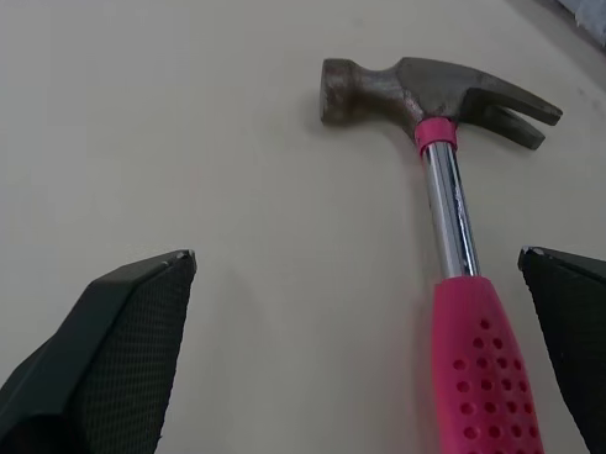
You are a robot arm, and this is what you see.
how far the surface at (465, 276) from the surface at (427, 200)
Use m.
Approximately 0.032 m

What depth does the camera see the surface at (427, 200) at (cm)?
Approximately 14.4 cm

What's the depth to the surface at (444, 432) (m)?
Approximately 0.104 m

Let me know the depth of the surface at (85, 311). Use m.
Approximately 0.069 m

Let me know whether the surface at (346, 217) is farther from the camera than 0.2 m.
No

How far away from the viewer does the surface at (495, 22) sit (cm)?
Approximately 19.5 cm

